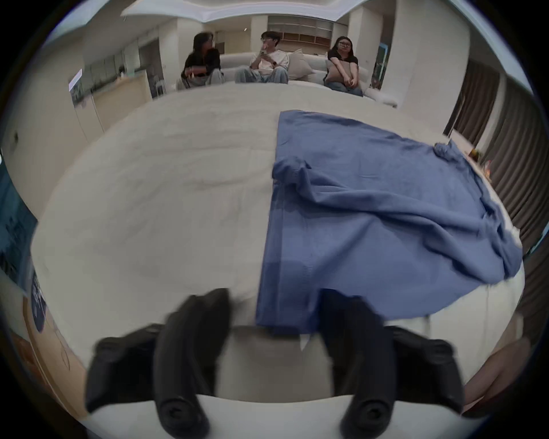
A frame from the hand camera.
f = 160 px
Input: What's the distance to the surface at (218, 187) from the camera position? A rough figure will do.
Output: The depth is 16 centimeters.
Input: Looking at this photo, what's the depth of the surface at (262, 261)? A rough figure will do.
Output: It's roughly 12 centimeters from the lens.
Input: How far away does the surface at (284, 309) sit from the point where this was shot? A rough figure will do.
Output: The camera is 10 centimeters from the surface at (284, 309).
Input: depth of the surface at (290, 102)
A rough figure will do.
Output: It's about 35 centimeters away.
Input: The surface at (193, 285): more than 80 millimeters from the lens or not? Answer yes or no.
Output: Yes
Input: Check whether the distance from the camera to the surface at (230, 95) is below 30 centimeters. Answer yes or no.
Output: No
